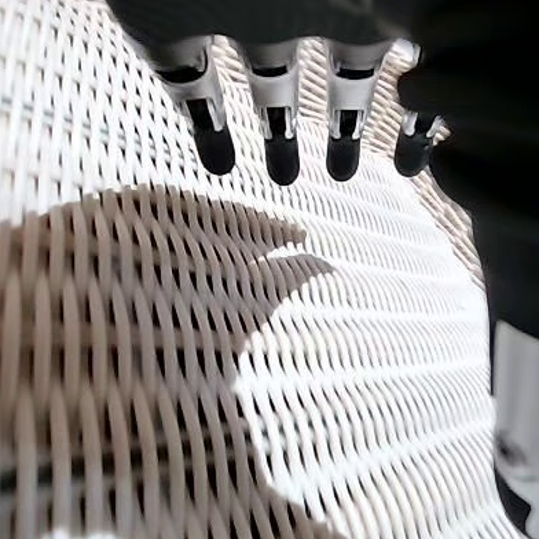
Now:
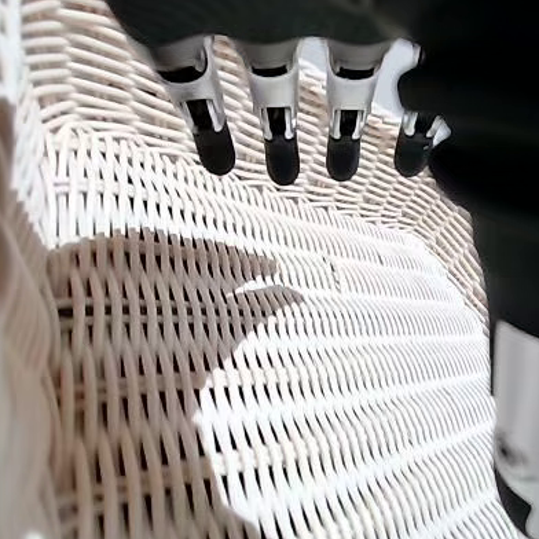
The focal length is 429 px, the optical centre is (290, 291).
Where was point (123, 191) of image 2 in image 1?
[49, 24]
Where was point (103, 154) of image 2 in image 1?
out of view
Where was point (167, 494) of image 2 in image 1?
[44, 255]
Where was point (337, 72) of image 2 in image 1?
on the gripper
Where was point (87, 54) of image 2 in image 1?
out of view
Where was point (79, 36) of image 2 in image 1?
out of view
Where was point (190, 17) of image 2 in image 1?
on the gripper
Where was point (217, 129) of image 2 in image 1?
on the gripper
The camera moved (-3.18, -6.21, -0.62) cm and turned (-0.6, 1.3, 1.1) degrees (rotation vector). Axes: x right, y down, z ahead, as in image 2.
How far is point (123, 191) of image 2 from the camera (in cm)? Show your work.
In image 1: (49, 24)
Lens distortion: small
Without the rotation = (49, 24) rotated by (0.6, -1.3, -1.1) degrees = (29, 19)
Parallax in y = 19 − 191 = -172 px
Pixels from centre = 19 − 291 = -272 px
Depth = (focal length × move down − pixels from centre × move ahead) / parallax = (429 × (-6.21) − (-272) × (-0.62)) / (-172) = (-2664.09 − 168.64) / (-172) = -2832.73 / (-172) = 16.5 cm
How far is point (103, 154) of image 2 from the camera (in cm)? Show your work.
In image 1: out of view, so can't triangulate
Estimated depth ≈ 17.2 cm
